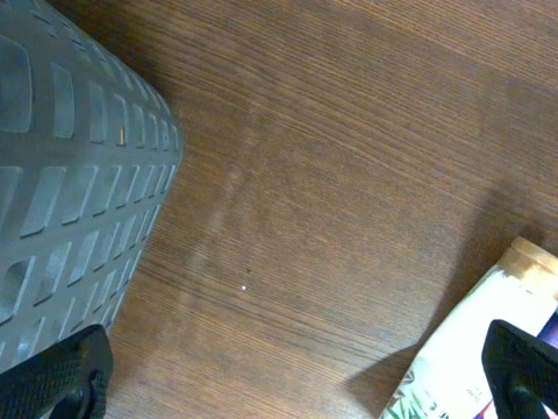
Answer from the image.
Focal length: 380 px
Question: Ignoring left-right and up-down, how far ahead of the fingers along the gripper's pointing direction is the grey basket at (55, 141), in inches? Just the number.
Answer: 2.0

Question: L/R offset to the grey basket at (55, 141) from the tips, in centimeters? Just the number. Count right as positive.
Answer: -8.0

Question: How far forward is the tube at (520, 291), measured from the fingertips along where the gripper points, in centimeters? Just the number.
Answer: 14.4

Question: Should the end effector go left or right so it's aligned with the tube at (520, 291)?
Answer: right

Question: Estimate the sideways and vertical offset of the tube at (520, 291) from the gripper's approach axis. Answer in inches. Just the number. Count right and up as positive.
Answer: [6.2, -3.8]

